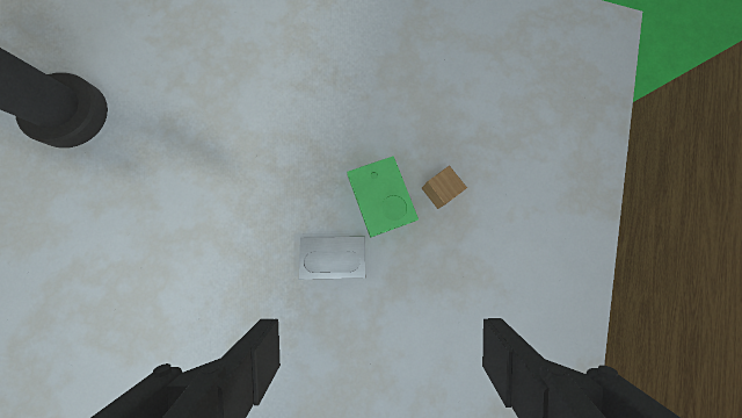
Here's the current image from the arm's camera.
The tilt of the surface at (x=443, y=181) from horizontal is 0°.
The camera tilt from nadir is 10°.
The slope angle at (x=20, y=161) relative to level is 0°.
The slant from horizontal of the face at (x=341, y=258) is 0°.
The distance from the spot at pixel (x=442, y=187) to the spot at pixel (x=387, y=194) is 6 cm.
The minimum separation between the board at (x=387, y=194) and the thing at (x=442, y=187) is 2 cm.
